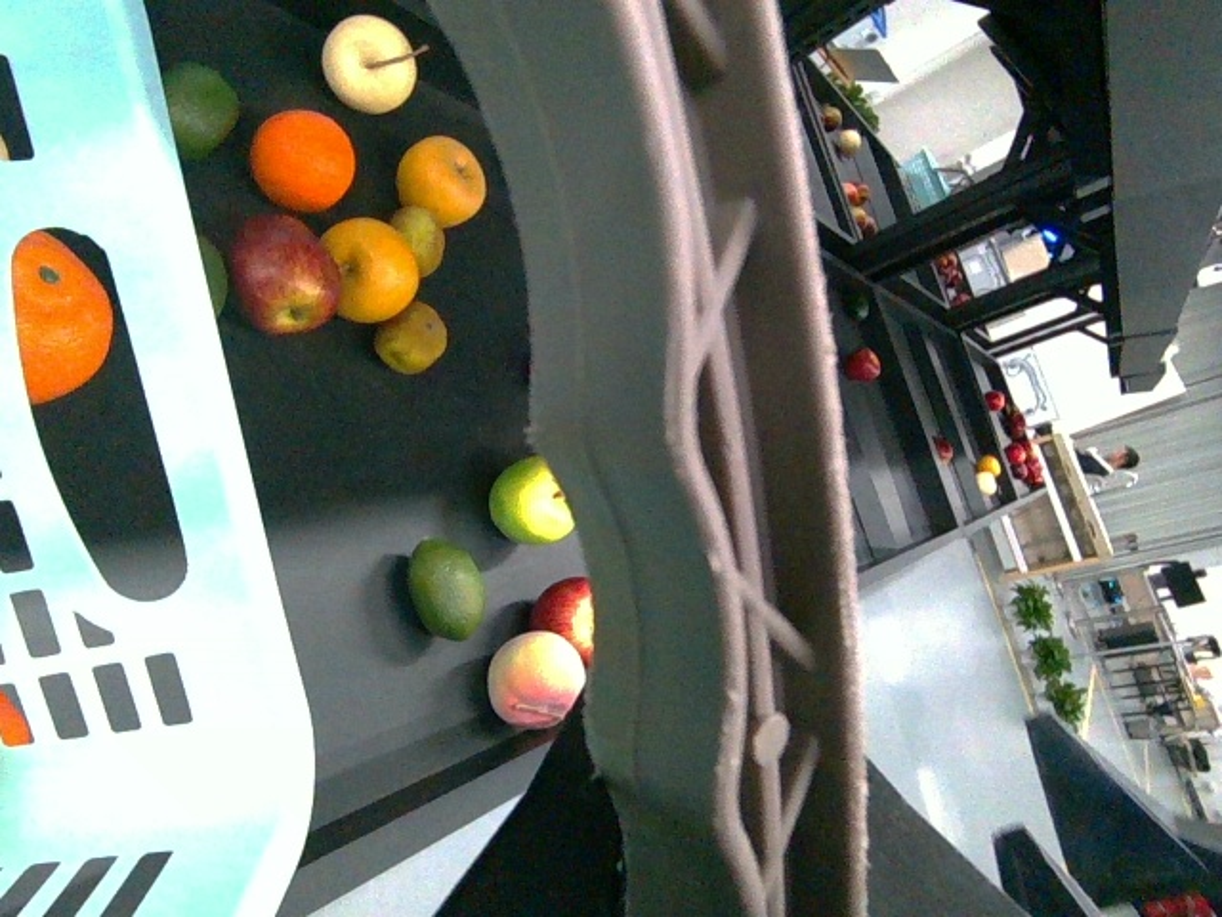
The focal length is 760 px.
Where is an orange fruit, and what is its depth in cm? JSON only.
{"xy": [302, 157], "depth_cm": 57.5}
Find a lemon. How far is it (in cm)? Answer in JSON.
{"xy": [409, 342], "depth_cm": 62.0}
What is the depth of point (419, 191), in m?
0.68
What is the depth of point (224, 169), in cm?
57.4
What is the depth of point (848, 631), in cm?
6.4
